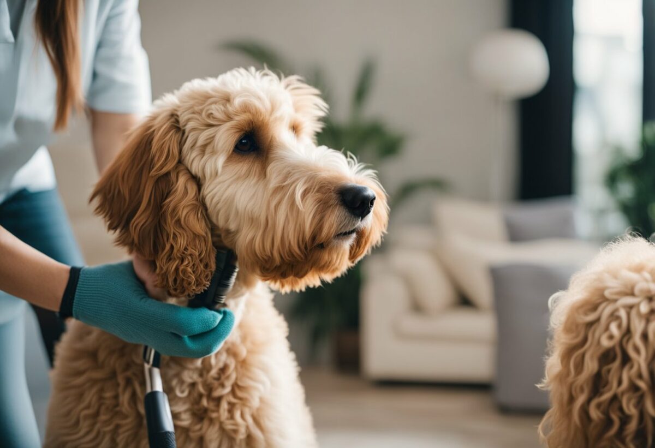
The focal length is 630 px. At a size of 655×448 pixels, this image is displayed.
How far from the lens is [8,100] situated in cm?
120

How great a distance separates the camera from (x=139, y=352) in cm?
118

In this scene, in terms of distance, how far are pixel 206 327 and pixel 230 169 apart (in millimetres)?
290

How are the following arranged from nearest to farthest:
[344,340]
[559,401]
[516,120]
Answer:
[559,401], [344,340], [516,120]

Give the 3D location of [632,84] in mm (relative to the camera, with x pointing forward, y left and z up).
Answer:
(4824, -2328, 1061)

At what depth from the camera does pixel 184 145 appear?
115 cm

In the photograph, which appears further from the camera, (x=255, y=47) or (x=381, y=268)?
(x=255, y=47)

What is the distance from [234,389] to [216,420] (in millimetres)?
64

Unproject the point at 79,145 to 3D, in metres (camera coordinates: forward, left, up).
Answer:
(3.56, 1.40, 0.44)

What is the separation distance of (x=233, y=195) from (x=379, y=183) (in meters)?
0.31

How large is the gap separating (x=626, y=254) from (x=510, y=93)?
3.89 m

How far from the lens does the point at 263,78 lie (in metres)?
1.27

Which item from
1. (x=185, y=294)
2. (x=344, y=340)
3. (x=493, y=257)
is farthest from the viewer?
(x=344, y=340)

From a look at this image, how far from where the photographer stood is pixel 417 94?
17.3ft

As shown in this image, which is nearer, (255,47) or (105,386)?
(105,386)

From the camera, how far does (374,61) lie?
5.23 meters

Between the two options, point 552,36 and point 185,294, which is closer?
point 185,294

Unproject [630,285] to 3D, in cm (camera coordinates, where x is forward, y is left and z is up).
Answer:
(81, -39, -8)

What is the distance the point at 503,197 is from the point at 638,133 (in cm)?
121

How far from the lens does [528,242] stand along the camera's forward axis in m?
4.11

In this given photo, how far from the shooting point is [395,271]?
12.6 ft

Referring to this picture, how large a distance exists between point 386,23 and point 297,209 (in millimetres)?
4434

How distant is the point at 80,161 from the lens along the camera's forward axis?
335 centimetres
